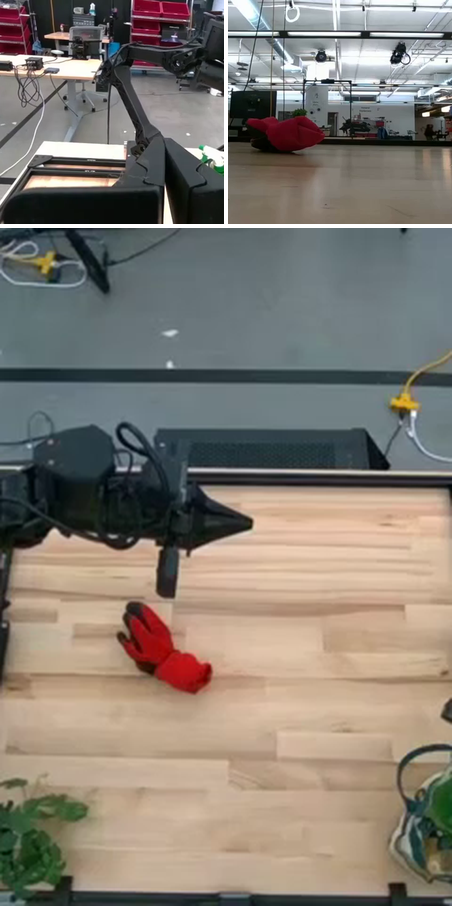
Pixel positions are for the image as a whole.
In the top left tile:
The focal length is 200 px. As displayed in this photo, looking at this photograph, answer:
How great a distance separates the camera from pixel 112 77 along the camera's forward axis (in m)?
0.620

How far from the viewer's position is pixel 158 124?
266.3cm

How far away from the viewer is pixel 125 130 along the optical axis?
2556 millimetres

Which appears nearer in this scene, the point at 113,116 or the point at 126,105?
the point at 126,105

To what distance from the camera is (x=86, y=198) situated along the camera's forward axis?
0.036m

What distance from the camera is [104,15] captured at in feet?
13.524

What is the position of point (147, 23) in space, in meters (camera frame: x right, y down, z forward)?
(0.723, -1.785, 3.994)

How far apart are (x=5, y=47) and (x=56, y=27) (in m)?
1.070

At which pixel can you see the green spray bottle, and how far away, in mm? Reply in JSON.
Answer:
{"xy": [218, 163], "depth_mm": 504}

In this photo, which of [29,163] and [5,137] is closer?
[29,163]

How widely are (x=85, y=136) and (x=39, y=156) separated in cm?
167.9

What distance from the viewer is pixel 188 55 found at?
404 millimetres

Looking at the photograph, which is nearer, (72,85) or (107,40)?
(72,85)

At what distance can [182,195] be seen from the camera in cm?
6.6

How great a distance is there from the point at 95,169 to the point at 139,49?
0.415 m

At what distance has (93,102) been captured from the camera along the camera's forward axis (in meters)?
3.243

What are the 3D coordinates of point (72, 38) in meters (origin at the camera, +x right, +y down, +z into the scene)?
(-0.462, -0.873, 2.495)

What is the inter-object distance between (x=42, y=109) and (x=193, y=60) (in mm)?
2857
